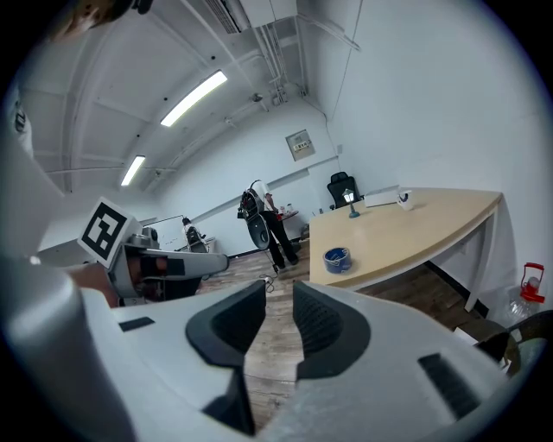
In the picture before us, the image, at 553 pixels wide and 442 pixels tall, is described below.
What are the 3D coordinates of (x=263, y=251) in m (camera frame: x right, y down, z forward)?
(-0.347, 0.851, 3.097)

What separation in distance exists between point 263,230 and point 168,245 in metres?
2.984

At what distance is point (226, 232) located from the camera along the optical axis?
327.1 centimetres

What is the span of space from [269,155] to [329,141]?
4.186 ft

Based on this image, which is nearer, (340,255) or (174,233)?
(340,255)

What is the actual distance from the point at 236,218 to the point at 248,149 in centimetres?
165.2

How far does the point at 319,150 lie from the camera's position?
236.7 cm

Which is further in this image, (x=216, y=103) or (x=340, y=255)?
(x=216, y=103)

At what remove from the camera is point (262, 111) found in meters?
2.434

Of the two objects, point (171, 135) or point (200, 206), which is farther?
point (200, 206)

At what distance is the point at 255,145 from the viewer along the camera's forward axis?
2.627m

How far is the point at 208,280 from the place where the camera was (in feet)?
8.025

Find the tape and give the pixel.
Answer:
[337,259]

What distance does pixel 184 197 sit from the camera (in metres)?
3.370

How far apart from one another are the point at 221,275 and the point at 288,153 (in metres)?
2.941

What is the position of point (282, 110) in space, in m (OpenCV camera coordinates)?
(0.103, -2.301, 2.338)

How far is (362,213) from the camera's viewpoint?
78.2 centimetres

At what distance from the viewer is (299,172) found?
2.595m
